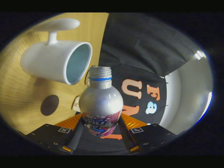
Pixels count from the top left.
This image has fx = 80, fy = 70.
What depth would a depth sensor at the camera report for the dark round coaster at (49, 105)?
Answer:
0.173m
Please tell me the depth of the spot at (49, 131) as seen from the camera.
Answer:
0.047m
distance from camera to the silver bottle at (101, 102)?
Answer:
0.087m
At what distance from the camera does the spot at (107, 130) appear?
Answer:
0.112m
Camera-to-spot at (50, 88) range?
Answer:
0.166m
